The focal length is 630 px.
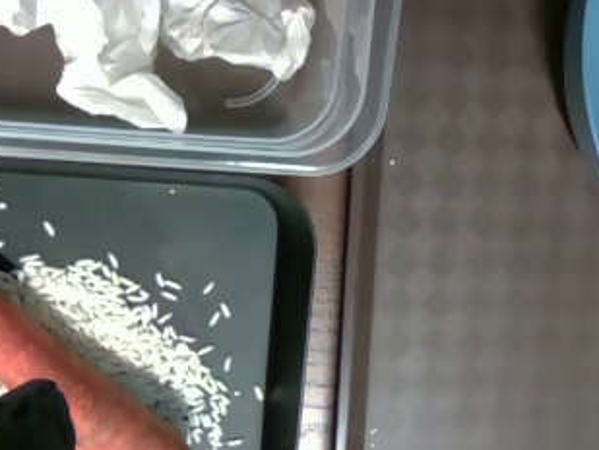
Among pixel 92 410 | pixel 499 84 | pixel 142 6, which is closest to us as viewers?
pixel 142 6

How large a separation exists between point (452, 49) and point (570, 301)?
126 millimetres

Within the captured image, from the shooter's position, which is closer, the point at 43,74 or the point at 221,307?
the point at 43,74

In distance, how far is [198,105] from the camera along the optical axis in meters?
0.246

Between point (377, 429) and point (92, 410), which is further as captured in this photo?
point (377, 429)

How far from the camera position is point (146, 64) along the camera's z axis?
0.623 ft

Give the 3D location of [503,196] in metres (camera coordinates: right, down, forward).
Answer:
(0.088, -0.012, 0.265)

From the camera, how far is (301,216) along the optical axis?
256 mm

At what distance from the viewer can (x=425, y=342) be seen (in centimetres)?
27.2

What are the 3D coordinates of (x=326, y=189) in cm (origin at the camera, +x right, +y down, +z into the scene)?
(1.2, -1.5, 25.6)

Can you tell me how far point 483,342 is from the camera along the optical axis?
275 millimetres

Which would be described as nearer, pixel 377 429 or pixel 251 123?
pixel 251 123

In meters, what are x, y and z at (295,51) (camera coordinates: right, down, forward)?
(-0.001, -0.054, 0.193)

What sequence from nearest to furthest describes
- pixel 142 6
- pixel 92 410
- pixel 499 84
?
pixel 142 6 → pixel 92 410 → pixel 499 84

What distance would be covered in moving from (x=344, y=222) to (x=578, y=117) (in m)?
0.103

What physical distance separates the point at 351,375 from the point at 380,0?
16.9 centimetres

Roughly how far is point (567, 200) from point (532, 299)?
47 mm

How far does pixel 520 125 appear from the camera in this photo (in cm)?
26.0

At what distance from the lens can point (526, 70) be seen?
25.6 cm

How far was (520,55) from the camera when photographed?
0.255 m

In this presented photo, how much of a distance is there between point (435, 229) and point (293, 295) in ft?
0.214

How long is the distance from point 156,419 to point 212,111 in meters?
0.119

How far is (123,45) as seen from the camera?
0.189 m
